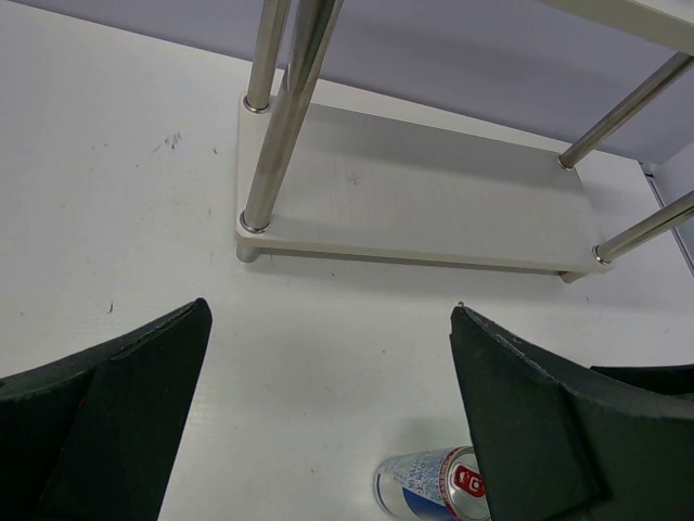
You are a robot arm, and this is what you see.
Input: Find the real distance, not the image one, between point x=549, y=192 and point x=328, y=429. In m, please.
Output: ~0.438m
Input: Estimate the distance from the camera to point x=282, y=381. In m, please.
Output: ~0.418m
Input: For this image, determine the depth of point x=549, y=192. In m, please.
Output: ~0.592m
Input: Estimate the camera's range to point x=489, y=215. In m, please.
Output: ~0.529m
Input: What's the depth to point x=177, y=192 in m?
Output: ~0.472m
Input: Work out how far point x=401, y=111 is from the camera's viewpoint. In m, please.
Output: ~0.660m
